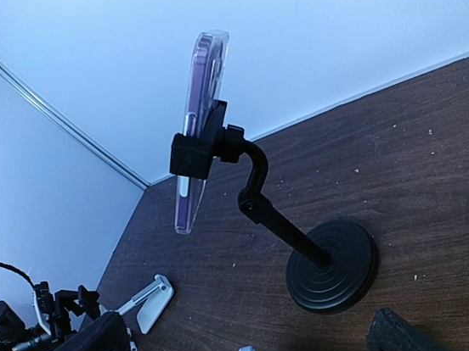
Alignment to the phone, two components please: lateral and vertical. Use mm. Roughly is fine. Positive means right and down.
(-20, -95)

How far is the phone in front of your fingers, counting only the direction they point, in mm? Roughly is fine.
103

